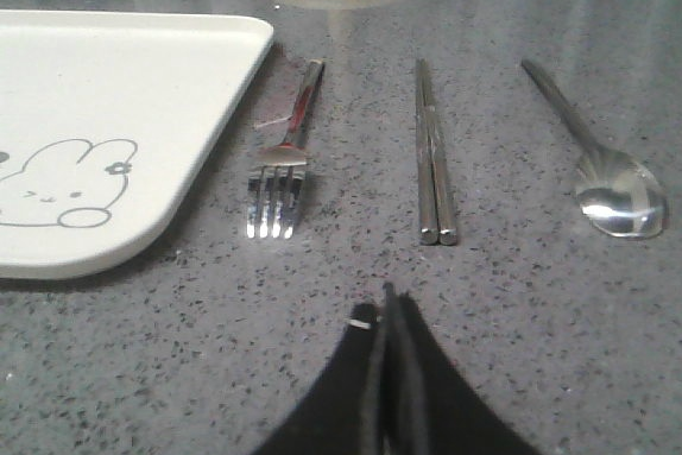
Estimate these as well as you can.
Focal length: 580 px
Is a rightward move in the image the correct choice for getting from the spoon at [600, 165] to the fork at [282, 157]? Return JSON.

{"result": "no"}

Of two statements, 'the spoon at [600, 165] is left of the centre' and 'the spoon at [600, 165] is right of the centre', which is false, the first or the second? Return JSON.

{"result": "the first"}

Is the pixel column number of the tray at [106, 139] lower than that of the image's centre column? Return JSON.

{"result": "yes"}

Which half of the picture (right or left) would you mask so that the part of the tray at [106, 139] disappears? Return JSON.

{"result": "left"}

